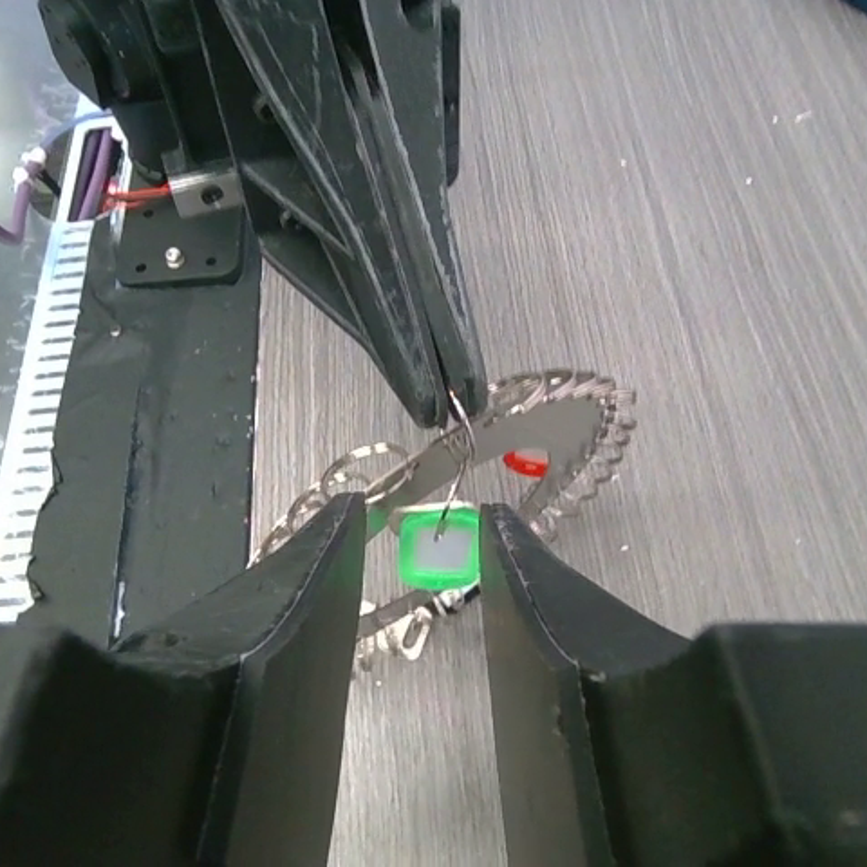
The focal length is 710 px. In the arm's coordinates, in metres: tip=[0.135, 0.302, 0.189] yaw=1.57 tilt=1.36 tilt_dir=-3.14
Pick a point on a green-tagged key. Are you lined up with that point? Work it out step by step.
Green-tagged key: pixel (421, 568)
Going straight down, the gripper lands at: (437, 662)
Gap right in the image ≈ -0.001 m
Gap up in the image ≈ 0.000 m
Image right, in the arm's axes = (cos(yaw), sin(yaw)) = (cos(1.57), sin(1.57)) = (0.001, 1.000)
Image up, in the arm's axes = (-sin(yaw), cos(yaw)) = (-1.000, 0.001)
Move = gap right × image right + gap up × image up = -0.001 × (0.001, 1.000) + 0.000 × (-1.000, 0.001) = (0.000, -0.001) m
Goal = tip + move = (0.135, 0.302) + (0.000, -0.001) = (0.135, 0.301) m
Distance to move = √(0.000² + (-0.001)²) = 0.001 m
Lined up (within 0.02 m)? 0.001 < 0.02, so yes
